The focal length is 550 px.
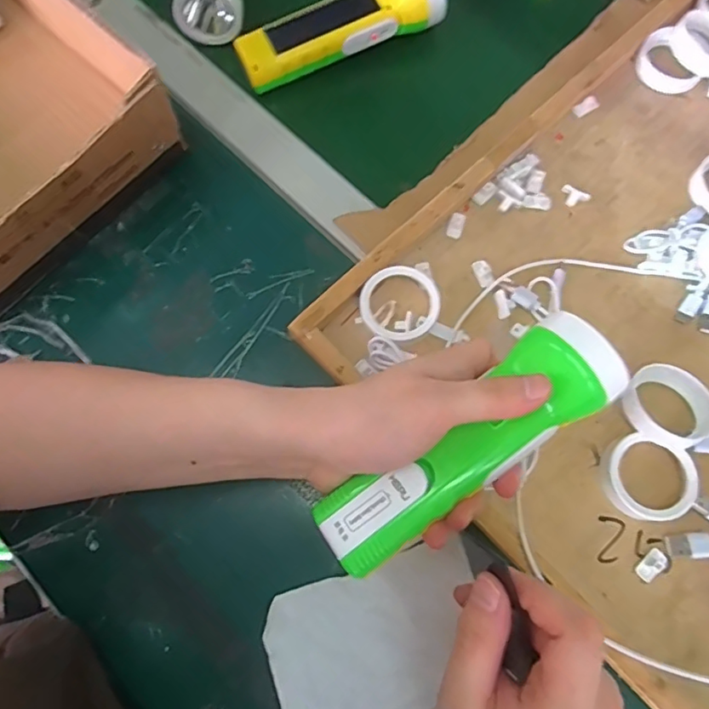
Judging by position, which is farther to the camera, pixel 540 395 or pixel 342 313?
pixel 342 313

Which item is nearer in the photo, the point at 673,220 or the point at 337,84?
the point at 673,220

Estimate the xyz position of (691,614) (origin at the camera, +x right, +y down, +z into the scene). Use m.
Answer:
(0.198, 0.152, 0.334)

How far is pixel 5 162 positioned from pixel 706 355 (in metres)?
0.53

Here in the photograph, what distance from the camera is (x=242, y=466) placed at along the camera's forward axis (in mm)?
285

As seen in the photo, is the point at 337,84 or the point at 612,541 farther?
the point at 337,84

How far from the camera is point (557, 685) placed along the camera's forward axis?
0.725 feet

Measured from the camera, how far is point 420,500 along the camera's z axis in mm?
270

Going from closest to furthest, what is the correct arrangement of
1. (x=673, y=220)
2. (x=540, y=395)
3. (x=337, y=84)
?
(x=540, y=395)
(x=673, y=220)
(x=337, y=84)

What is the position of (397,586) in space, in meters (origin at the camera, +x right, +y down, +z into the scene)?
(0.026, 0.139, 0.336)

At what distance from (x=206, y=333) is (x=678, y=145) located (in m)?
0.39

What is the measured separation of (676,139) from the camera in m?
0.43

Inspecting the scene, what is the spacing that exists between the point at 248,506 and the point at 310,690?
11.1 centimetres

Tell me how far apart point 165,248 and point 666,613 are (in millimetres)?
401

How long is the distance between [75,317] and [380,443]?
25.5cm

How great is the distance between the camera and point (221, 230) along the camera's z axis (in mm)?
397

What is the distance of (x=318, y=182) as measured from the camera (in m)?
0.46

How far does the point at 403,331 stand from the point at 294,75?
235 millimetres

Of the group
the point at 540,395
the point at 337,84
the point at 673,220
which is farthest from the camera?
the point at 337,84

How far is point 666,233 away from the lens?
394 millimetres

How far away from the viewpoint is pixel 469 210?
1.331 ft

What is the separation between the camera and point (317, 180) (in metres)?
0.46

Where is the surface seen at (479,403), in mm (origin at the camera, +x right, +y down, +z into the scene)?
(59, 23, 260)
